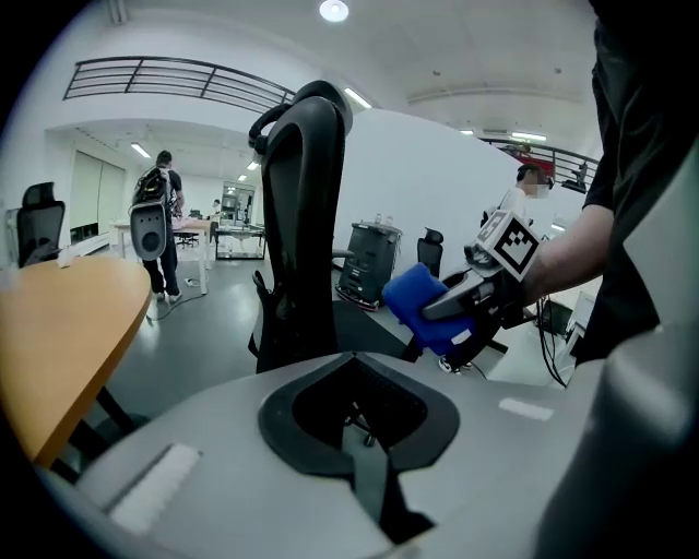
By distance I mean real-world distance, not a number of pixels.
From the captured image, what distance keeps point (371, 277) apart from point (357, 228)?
642 millimetres

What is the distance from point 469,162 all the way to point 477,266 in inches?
95.57

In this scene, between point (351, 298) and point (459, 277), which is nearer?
point (459, 277)

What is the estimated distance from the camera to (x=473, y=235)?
1733mm

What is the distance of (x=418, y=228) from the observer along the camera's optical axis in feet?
7.347

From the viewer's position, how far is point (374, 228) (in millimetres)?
1825

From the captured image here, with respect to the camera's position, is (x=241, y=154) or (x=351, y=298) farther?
(x=241, y=154)

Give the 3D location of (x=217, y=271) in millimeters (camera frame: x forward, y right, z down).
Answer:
(2169, -2106, -35)

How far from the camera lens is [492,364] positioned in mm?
1292

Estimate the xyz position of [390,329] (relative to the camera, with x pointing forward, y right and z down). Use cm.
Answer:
(173.1, 42.4, 61.4)

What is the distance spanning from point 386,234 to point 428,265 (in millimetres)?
641

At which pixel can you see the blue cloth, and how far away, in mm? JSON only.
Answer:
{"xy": [421, 306], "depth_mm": 230}

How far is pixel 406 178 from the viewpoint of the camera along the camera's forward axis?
2.295 meters

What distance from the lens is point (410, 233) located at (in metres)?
2.337

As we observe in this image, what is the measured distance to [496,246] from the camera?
0.526ft

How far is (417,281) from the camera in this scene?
0.758 feet

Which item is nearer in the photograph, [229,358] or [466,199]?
[229,358]

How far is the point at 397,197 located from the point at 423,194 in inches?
17.37
